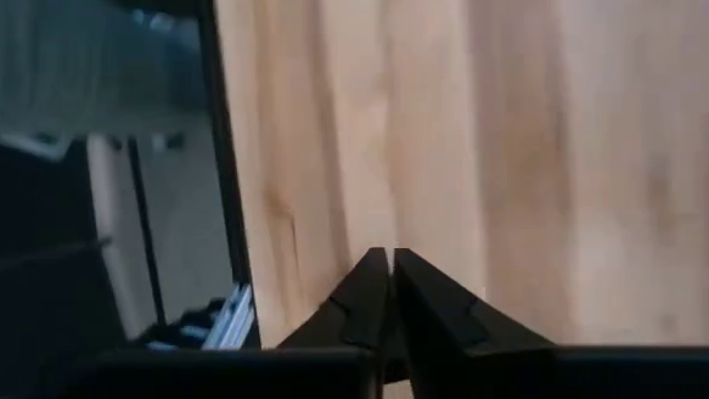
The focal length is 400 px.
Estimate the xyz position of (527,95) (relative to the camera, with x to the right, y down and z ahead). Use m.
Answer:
(0.085, -0.051, 0.193)

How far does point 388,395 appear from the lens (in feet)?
0.839

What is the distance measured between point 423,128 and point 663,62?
0.110 m

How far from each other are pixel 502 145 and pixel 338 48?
0.378 ft

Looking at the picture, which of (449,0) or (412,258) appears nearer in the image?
(412,258)

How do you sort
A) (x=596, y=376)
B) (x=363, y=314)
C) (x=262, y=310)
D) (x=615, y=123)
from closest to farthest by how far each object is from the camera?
(x=596, y=376)
(x=363, y=314)
(x=615, y=123)
(x=262, y=310)

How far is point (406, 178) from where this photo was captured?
0.759 feet

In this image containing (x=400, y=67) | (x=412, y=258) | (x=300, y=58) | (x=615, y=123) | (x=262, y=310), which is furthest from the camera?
(x=262, y=310)

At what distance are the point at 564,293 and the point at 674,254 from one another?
0.160 ft

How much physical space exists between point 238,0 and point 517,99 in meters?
0.203

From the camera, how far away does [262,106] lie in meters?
0.279

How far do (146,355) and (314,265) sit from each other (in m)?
0.241

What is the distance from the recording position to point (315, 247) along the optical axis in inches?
10.70

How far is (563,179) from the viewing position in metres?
0.190

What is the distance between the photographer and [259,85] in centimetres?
27.8

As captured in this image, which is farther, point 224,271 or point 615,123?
point 224,271

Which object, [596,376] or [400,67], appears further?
[400,67]

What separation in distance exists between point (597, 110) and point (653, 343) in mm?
111

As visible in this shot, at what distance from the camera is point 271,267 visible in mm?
295

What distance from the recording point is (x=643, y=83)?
169 millimetres

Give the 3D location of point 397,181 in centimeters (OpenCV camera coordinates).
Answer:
(2.5, -1.0, 23.5)

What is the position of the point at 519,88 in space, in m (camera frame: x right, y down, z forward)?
(0.082, -0.055, 0.194)

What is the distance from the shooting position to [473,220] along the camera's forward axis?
0.705ft
